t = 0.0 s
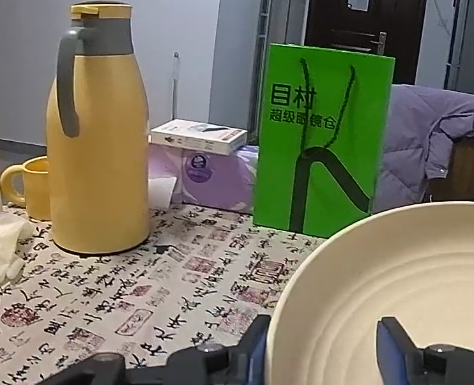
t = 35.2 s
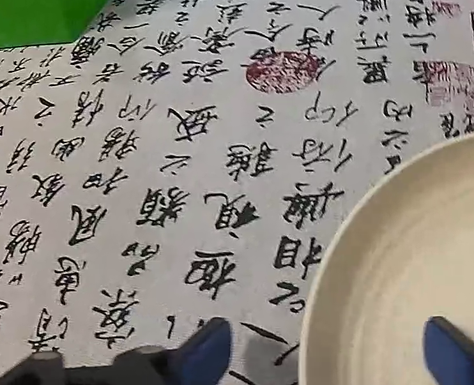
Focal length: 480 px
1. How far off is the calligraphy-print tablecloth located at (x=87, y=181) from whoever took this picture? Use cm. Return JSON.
{"answer_cm": 24.8}
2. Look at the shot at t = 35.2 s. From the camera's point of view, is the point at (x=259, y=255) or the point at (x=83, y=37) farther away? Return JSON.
{"answer": "point at (x=83, y=37)"}
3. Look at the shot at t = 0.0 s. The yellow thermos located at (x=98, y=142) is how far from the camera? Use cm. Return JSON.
{"answer_cm": 56.9}
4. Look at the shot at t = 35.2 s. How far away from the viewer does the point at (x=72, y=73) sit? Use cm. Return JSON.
{"answer_cm": 30.8}
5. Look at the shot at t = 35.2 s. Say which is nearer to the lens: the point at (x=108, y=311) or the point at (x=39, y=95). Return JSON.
{"answer": "point at (x=108, y=311)"}
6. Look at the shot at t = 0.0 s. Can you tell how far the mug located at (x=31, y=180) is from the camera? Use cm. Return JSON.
{"answer_cm": 69.5}
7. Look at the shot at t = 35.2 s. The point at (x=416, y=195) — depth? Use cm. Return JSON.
{"answer_cm": 18.5}
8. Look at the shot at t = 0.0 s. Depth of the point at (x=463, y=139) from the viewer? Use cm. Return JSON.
{"answer_cm": 123.0}
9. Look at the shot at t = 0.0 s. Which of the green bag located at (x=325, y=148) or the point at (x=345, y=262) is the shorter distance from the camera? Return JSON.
{"answer": "point at (x=345, y=262)"}
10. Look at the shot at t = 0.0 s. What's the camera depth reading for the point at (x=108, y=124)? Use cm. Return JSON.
{"answer_cm": 56.7}
